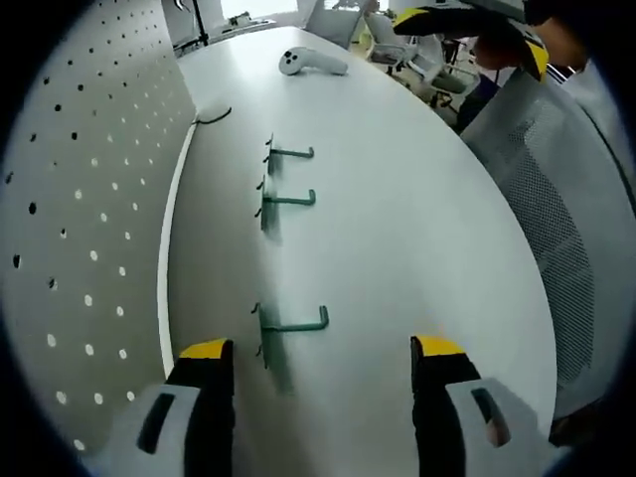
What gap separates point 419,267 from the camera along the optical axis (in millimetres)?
140

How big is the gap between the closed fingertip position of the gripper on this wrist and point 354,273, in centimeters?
4.2

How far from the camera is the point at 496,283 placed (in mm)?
131

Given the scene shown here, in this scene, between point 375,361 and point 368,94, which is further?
point 368,94

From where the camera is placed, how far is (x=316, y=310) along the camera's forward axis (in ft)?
0.42

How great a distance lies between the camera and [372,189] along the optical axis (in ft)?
0.56

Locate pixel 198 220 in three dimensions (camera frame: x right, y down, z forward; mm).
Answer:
(-106, -20, 159)

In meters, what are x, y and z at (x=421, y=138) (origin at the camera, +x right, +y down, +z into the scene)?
(0.119, -0.124, 0.206)

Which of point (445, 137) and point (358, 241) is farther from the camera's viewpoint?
point (445, 137)

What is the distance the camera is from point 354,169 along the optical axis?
0.18m

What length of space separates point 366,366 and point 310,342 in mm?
39

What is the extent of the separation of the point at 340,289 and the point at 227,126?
0.787 feet

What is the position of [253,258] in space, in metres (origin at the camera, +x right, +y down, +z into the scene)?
(-0.048, 0.011, 0.144)

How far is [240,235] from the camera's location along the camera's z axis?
0.15m

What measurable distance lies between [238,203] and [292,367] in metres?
0.13

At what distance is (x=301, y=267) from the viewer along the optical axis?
5.57 inches

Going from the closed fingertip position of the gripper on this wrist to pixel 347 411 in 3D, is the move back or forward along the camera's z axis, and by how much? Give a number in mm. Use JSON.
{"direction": "back", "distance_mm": 25}

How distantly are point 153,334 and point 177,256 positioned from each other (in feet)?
0.22

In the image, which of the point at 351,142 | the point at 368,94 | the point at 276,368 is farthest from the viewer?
the point at 368,94

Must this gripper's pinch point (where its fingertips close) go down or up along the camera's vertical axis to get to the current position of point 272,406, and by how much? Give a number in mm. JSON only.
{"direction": "down", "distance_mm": 53}

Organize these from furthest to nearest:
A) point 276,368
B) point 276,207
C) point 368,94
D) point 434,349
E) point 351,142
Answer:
point 368,94 → point 351,142 → point 276,207 → point 276,368 → point 434,349

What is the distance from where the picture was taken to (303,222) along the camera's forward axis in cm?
15.7

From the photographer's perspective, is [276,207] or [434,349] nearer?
[434,349]

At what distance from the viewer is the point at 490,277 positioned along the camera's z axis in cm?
13.4

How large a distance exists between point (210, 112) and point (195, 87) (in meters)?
0.21

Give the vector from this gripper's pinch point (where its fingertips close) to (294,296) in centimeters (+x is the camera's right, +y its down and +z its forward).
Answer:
(-1.5, -1.6, 0.9)

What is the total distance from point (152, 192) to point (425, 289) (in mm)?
232
